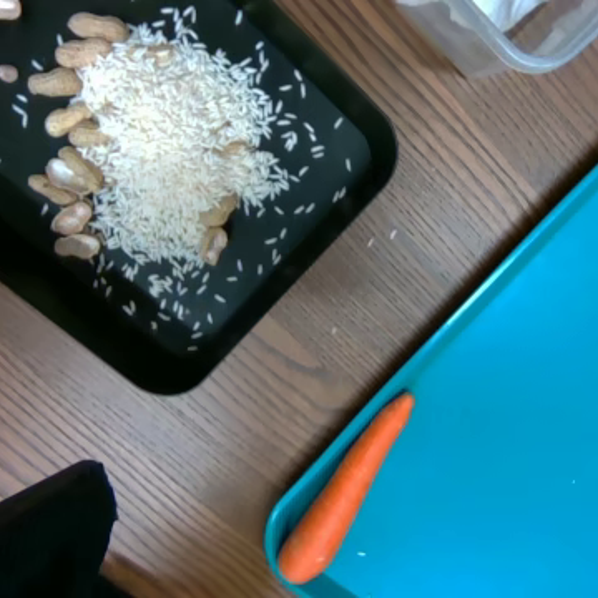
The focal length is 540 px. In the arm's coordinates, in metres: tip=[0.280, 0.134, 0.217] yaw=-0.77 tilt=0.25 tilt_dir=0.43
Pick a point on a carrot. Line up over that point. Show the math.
Carrot: at (314, 540)
Where the gripper would land: (332, 273)
Error right in the image ≈ -0.012 m
Error up in the image ≈ -0.157 m
Image right, in the arm's axes = (cos(yaw), sin(yaw)) = (cos(-0.77), sin(-0.77)) = (0.718, -0.696)
Image up, in the arm's axes = (-sin(yaw), cos(yaw)) = (0.696, 0.718)
Move = error right · image right + error up · image up = -0.012 · (0.718, -0.696) + (-0.157) · (0.696, 0.718) = (-0.118, -0.104) m
Target = tip + move = (0.280, 0.134) + (-0.118, -0.104) = (0.162, 0.030) m
Length of the move = √((-0.118)² + (-0.104)²) = 0.157 m
Already lined up (within 0.02 m)? 0.157 ≥ 0.02, so no
